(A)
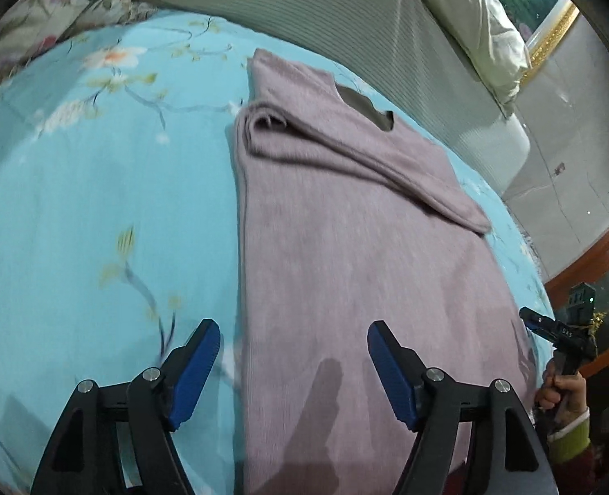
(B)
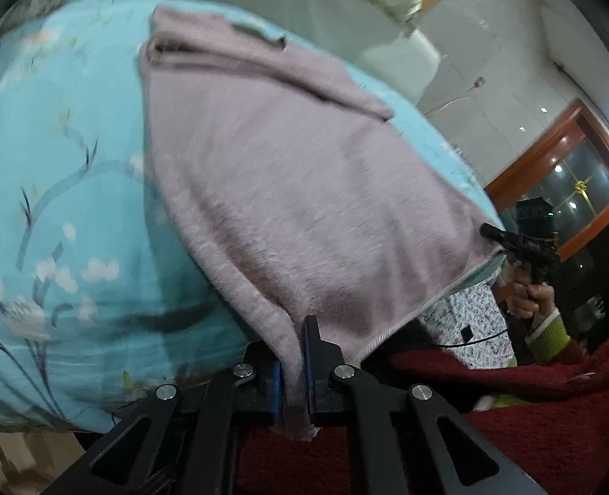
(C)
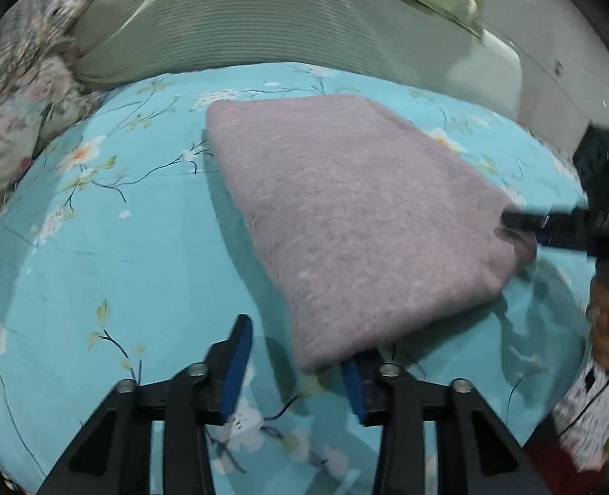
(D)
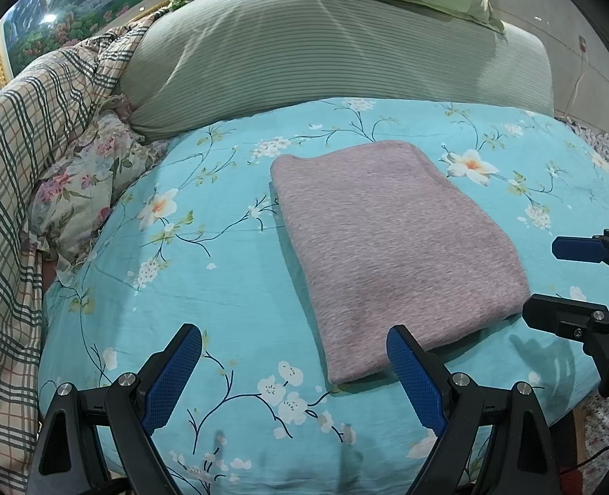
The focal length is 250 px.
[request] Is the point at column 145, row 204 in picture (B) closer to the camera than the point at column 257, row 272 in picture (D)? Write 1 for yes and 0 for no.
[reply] 1
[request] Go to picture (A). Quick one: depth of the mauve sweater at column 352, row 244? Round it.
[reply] 7 inches
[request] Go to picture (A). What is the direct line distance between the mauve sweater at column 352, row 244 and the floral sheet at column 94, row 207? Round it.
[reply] 7 inches
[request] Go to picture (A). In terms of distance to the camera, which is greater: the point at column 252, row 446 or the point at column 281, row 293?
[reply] The point at column 281, row 293
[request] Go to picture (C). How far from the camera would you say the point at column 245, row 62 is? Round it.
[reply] 17 inches
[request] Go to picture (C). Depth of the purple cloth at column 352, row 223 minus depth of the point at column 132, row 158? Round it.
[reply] -4 inches
